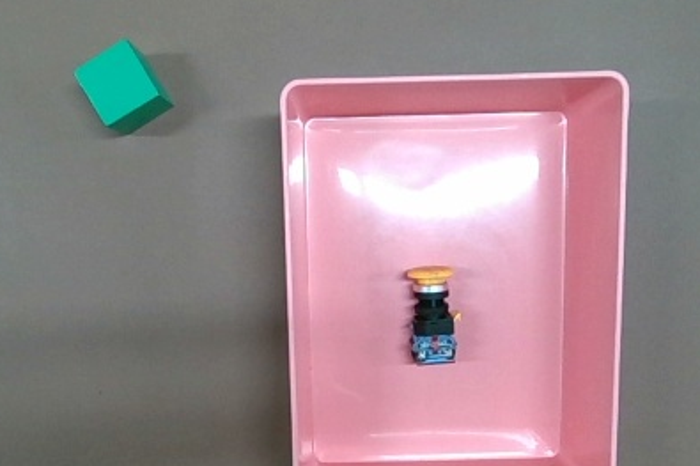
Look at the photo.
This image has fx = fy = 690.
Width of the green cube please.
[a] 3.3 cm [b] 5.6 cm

[b]

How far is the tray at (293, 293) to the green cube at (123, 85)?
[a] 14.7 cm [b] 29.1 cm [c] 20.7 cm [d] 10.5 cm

[c]

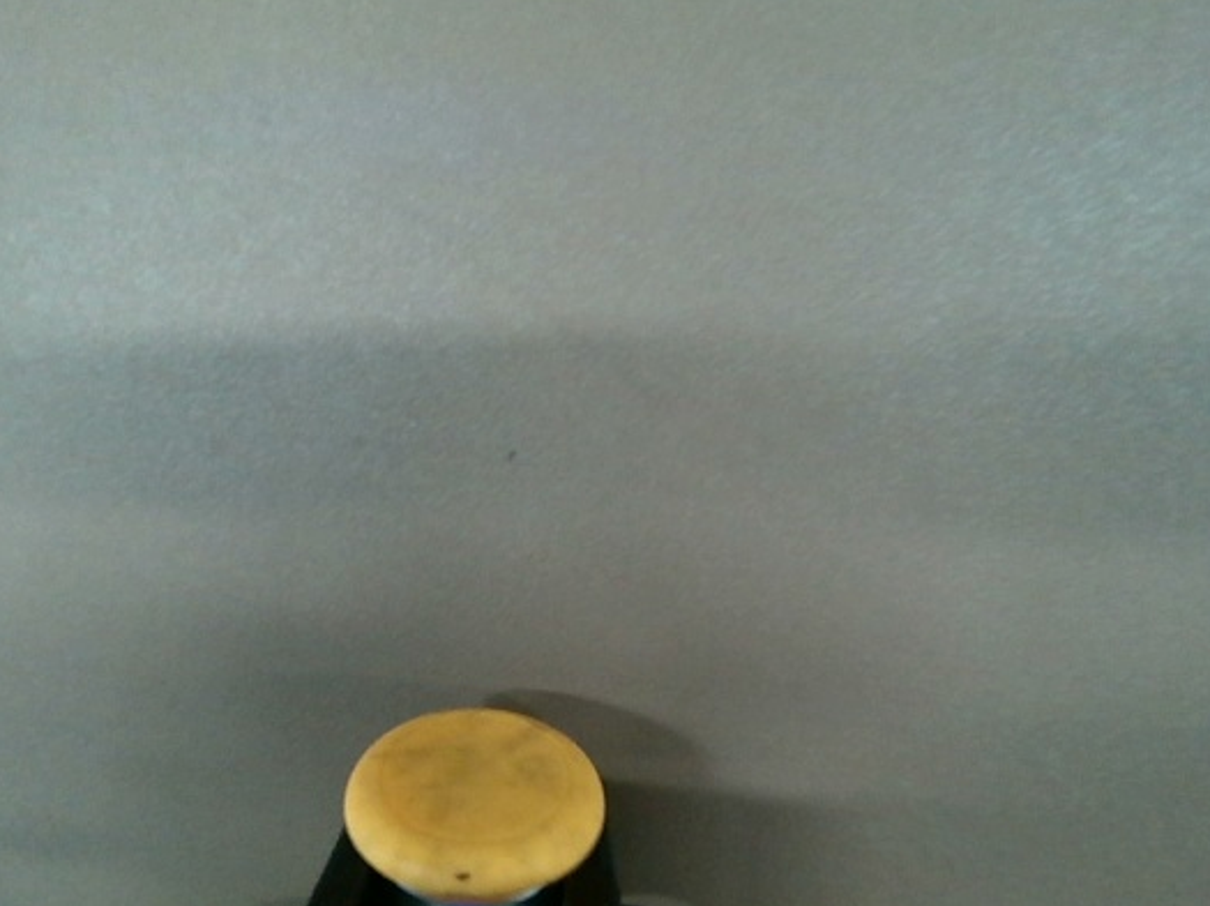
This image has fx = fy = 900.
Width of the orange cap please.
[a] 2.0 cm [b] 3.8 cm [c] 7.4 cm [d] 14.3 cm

[b]

